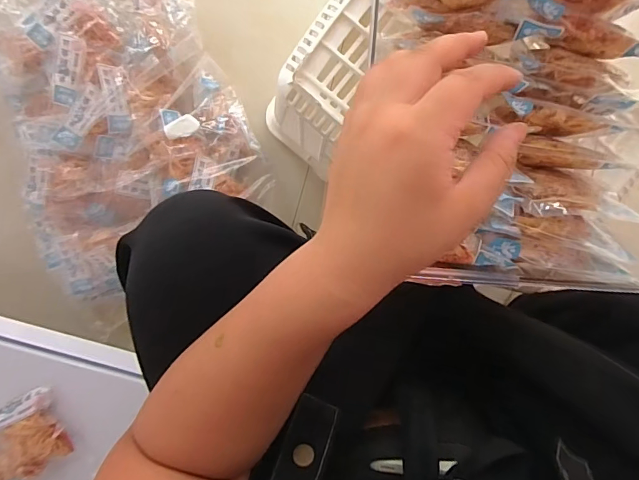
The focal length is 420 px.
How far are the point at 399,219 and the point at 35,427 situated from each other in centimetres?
59.2

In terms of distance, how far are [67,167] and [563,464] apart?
0.634 meters

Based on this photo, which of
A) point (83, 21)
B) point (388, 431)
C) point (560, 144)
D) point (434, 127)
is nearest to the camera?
point (434, 127)

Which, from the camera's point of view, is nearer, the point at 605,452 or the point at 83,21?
the point at 605,452

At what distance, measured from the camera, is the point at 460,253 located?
1.097 feet

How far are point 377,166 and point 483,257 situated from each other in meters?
0.185

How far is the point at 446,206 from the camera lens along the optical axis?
0.598 ft

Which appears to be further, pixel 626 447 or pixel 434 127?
pixel 626 447

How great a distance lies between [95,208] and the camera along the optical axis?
599 millimetres

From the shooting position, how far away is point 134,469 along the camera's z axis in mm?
257

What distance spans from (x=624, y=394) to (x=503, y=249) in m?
0.144

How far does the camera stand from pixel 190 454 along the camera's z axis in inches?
10.06

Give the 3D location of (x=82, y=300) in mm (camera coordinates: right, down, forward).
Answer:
(-340, 83, 644)

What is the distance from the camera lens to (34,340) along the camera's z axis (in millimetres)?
910

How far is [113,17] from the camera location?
559 mm

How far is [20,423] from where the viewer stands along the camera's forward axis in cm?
56.5

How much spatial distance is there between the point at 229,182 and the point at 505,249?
0.385 m

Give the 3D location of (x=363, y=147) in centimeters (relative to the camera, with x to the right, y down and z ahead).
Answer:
(2.0, -4.2, 18.6)

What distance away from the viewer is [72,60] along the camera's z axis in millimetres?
548

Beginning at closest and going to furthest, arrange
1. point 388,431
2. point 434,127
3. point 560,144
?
point 434,127
point 560,144
point 388,431

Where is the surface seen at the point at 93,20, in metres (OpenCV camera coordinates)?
(-0.289, -0.285, 0.547)

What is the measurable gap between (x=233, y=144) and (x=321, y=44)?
0.235 metres

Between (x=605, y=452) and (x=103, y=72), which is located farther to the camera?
(x=103, y=72)
